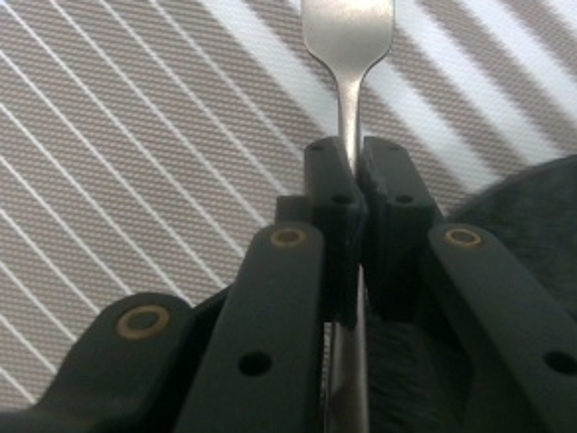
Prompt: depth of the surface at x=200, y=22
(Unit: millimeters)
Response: 153 mm

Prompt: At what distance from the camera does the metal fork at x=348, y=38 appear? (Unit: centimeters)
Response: 12.8 cm

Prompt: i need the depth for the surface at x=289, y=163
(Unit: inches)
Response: 5.9 in

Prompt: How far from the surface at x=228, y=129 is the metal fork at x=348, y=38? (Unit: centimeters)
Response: 5.2 cm

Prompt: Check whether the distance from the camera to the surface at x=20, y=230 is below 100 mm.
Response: no

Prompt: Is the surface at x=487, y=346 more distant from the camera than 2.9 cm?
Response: yes

